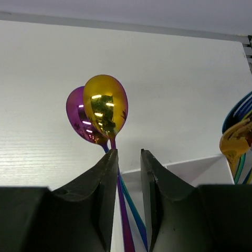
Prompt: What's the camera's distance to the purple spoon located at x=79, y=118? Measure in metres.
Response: About 0.176m

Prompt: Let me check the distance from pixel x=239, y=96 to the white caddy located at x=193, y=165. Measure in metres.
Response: About 0.218m

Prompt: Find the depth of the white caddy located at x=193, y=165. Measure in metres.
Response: About 0.204m

